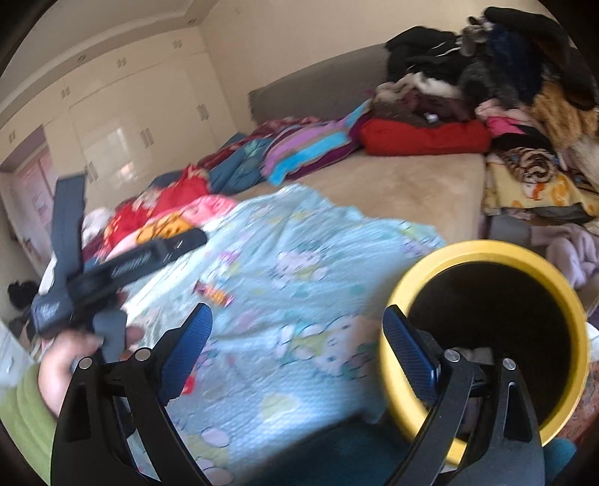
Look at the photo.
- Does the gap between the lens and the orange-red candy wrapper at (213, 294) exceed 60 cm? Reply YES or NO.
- NO
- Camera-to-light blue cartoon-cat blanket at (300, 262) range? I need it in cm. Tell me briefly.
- The depth is 39.8 cm.
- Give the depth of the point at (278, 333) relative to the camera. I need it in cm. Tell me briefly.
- The depth is 27.4 cm.
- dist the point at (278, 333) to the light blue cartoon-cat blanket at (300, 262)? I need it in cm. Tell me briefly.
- About 15.2 cm.
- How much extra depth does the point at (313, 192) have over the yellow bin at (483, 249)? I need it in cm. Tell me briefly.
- That's about 41.5 cm.
